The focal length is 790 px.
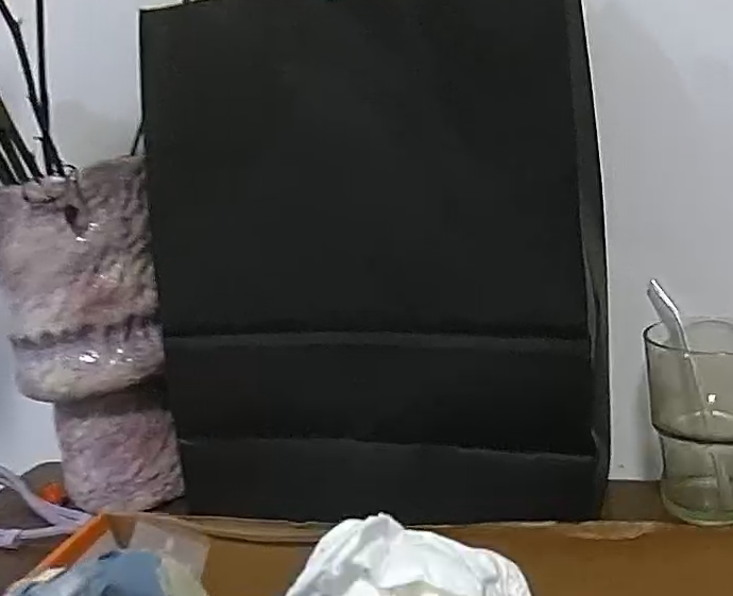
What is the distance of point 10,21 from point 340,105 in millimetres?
203

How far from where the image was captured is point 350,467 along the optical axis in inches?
17.36

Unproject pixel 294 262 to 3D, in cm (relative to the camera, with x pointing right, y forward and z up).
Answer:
(-3.9, 43.3, 2.0)

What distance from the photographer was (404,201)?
1.318ft

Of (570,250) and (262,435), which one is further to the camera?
(262,435)

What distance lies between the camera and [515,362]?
0.391 meters

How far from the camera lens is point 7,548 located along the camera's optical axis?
49.5cm

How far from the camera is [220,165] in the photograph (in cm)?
43.8

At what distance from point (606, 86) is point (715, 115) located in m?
0.068

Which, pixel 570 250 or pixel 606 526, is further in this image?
pixel 570 250

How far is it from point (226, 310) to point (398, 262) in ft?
0.357

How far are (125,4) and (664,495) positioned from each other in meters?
0.514

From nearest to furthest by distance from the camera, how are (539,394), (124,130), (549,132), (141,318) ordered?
1. (549,132)
2. (539,394)
3. (141,318)
4. (124,130)

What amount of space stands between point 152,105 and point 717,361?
347 mm

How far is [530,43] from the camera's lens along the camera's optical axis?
354 millimetres

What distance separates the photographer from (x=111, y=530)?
1.185 ft

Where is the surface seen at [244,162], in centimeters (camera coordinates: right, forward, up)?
(-6.7, 43.3, 7.7)

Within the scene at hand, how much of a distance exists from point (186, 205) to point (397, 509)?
212 mm

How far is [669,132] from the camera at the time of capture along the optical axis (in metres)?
0.447

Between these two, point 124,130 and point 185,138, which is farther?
point 124,130

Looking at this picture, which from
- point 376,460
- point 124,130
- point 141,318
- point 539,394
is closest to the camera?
point 539,394

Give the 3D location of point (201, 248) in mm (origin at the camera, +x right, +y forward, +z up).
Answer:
(-95, 450, 31)

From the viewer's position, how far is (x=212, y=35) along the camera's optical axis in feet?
1.410
